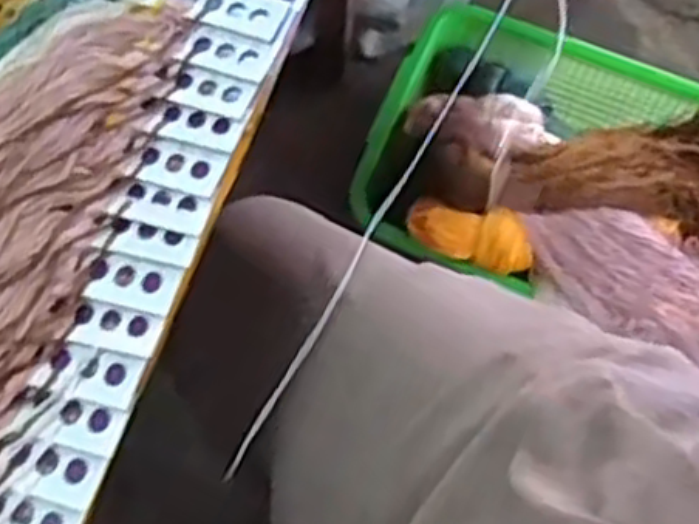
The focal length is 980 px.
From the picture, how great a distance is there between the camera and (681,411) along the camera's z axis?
1.828 feet

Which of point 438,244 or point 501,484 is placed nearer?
point 501,484

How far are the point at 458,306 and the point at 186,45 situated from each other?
244 mm

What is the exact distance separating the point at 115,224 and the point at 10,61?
10.5 centimetres

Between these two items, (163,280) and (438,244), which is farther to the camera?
(438,244)

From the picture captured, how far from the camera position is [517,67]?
1102mm

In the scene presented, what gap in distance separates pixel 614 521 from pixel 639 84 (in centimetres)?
78.4

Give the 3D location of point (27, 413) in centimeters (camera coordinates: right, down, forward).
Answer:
(-14.4, 6.7, 43.6)

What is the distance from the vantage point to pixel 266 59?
510mm

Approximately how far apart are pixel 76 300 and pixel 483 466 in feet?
0.725

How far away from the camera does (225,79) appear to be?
0.502 metres

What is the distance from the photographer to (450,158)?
0.983 meters

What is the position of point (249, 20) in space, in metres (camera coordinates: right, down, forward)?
(-0.054, -0.130, 0.516)

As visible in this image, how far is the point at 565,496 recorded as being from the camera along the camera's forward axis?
0.474 metres

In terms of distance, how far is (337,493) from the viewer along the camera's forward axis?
0.566 m

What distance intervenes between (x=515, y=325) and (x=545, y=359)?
0.179ft

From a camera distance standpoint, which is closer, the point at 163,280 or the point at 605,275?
the point at 163,280

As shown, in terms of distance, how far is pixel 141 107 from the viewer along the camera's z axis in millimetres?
492

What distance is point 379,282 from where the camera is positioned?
25.62 inches

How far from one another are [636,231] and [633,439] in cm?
57.8

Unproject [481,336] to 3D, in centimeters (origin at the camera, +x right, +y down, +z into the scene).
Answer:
(7.6, 4.2, 59.5)
